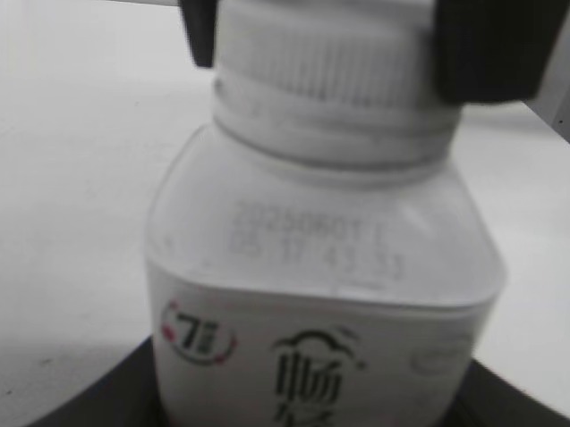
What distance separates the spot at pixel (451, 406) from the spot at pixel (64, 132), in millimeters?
276mm

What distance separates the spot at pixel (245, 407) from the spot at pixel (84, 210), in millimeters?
174mm

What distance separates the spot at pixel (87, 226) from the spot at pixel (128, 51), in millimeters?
283mm

